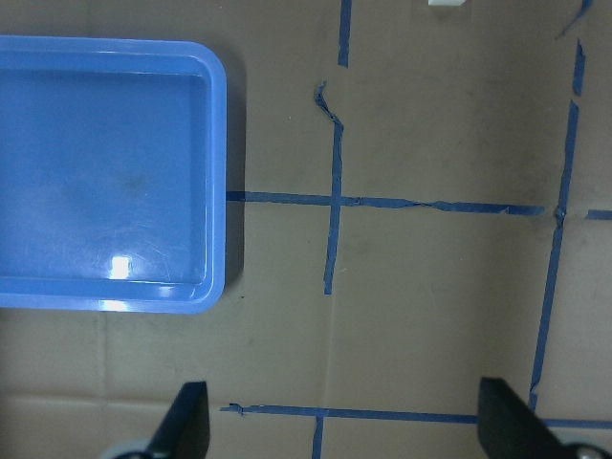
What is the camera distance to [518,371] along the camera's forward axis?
495mm

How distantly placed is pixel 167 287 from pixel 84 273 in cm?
9.1

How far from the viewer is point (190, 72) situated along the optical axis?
1.440 feet

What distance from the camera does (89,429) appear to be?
50.9 centimetres

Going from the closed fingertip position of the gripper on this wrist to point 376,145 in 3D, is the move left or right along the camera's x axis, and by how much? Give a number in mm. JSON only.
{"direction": "right", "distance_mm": 58}

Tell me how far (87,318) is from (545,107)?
53.3 cm

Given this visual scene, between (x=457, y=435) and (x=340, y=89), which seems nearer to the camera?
(x=340, y=89)

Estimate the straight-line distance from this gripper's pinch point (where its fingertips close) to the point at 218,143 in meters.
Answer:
0.317

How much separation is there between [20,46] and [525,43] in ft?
1.591

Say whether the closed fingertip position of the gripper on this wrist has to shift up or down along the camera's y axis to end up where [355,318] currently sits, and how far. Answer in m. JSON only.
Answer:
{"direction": "down", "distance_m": 0.040}

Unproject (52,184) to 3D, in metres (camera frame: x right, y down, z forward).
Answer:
(-0.267, -0.047, 0.463)

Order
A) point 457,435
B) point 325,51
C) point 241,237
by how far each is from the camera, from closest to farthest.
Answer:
point 325,51
point 241,237
point 457,435

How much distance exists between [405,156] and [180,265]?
0.264 meters

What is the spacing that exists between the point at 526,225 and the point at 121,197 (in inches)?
16.77

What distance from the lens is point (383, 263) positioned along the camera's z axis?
1.562 feet

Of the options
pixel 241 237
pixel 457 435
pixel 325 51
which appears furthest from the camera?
pixel 457 435

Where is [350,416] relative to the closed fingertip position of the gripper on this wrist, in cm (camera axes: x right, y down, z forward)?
(3.6, 15.4, 34.4)

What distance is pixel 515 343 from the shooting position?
49.0 centimetres

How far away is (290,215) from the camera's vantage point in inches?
18.43

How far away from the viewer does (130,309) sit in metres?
0.456

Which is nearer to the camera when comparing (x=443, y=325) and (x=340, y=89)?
(x=340, y=89)

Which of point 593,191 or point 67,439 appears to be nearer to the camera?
point 593,191

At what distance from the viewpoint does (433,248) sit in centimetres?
47.3

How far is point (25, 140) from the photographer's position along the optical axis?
0.456 meters

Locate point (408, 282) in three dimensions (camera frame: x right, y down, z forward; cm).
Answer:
(10.9, 5.7, 47.9)

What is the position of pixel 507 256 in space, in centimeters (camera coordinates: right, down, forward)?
(21.3, 2.9, 47.5)

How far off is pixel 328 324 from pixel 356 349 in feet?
0.138
